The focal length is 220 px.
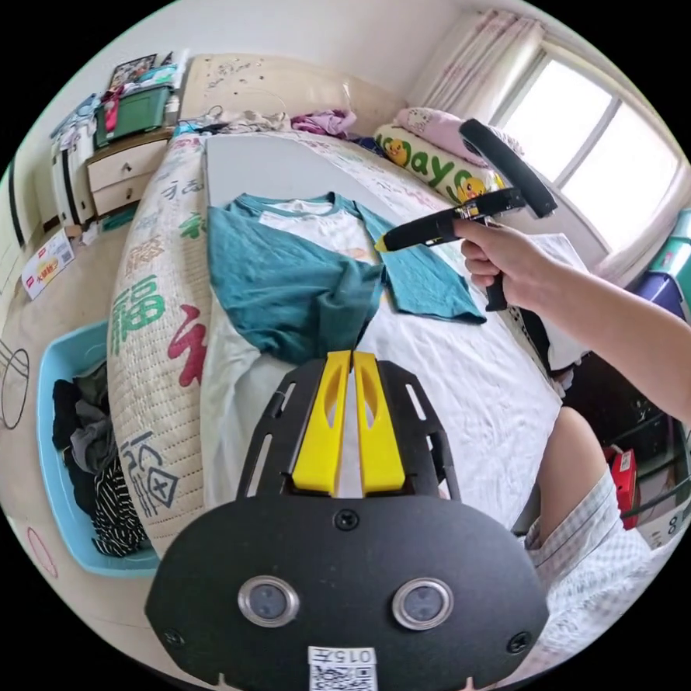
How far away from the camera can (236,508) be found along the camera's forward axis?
0.045 meters

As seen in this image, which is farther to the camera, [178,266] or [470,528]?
[178,266]

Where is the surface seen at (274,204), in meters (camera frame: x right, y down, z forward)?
(-0.129, -0.252, 0.332)

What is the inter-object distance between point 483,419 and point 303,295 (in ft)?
0.868

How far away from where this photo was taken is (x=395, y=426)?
77 mm

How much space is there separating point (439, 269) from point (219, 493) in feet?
1.488

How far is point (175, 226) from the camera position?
27.5 cm

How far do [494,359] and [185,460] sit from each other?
415 mm

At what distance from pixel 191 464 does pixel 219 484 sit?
0.028 metres

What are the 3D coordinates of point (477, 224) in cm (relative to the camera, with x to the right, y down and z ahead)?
(12.3, -11.5, 16.4)

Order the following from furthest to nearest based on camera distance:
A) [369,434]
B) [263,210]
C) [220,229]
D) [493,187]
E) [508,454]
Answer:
[493,187] → [263,210] → [220,229] → [508,454] → [369,434]

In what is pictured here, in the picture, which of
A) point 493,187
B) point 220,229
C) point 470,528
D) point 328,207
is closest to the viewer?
point 470,528

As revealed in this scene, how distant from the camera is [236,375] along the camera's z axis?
171mm

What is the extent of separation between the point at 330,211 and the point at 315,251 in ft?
0.496

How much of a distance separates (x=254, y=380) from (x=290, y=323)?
0.064 meters

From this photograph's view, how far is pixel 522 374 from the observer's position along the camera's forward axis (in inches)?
12.65

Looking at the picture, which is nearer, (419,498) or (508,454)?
(419,498)

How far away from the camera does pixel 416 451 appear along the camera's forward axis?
0.067 m

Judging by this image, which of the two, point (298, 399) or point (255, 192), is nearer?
point (298, 399)

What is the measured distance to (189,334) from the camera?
0.194 m

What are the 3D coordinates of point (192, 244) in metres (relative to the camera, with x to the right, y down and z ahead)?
(-0.234, -0.154, 0.263)

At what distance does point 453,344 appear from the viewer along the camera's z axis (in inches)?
11.10

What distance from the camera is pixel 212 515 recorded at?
0.043 meters
